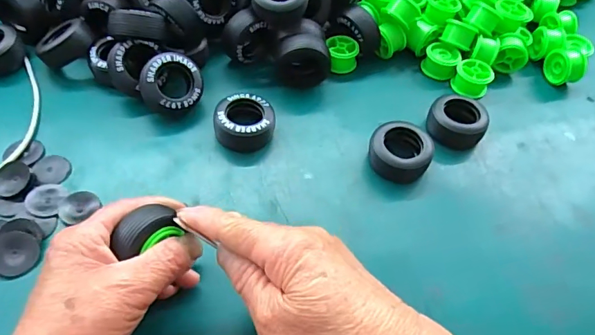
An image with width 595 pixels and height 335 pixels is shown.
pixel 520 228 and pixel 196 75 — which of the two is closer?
pixel 520 228

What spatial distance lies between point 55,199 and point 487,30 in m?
0.406

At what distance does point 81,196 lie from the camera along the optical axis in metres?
0.330

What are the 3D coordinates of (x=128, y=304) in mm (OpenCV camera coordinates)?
(-82, 66, 219)

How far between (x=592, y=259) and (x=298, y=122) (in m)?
0.247

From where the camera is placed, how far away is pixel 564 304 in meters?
0.310

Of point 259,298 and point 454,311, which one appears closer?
point 259,298

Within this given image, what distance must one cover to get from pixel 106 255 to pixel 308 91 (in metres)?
0.240

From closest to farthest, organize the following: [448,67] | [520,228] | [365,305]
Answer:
[365,305] < [520,228] < [448,67]

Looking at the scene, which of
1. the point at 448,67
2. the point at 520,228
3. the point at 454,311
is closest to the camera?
the point at 454,311

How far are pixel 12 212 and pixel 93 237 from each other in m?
0.126

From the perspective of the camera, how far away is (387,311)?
0.208 meters

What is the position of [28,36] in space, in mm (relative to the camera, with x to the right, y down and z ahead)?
(-249, -121, 420)

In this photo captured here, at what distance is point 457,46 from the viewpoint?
439 mm

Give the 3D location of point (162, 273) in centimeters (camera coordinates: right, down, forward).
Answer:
(-7.0, 5.5, 23.6)

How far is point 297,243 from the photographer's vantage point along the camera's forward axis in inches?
8.66

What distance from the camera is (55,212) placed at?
32.0 cm

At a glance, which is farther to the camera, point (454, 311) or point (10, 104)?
point (10, 104)

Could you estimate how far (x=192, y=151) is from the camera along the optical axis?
1.200 feet

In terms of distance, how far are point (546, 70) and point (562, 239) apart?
0.644ft

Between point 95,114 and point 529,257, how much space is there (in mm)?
361

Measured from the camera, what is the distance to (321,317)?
201mm

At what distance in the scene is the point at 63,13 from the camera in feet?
1.370
